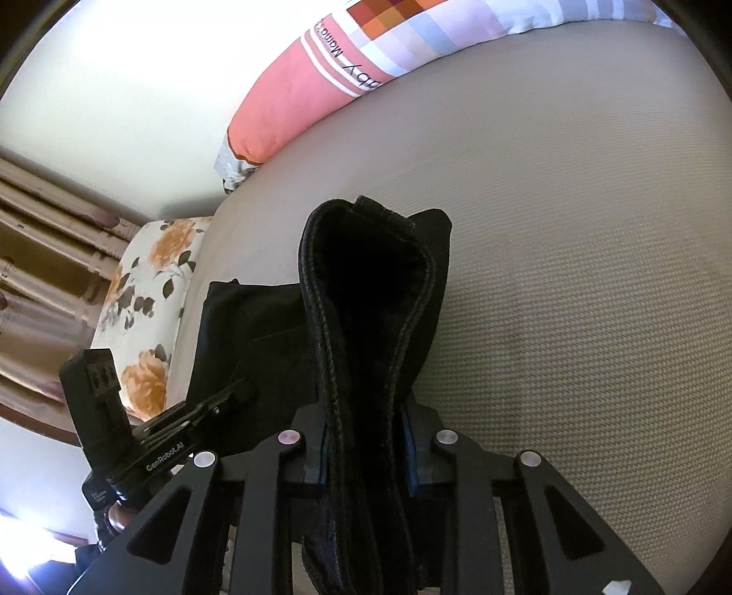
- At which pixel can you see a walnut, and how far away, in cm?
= not visible
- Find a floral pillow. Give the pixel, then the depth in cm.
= [146, 298], 59.8 cm
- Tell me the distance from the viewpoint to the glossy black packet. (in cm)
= not in view
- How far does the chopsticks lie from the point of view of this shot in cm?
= not in frame
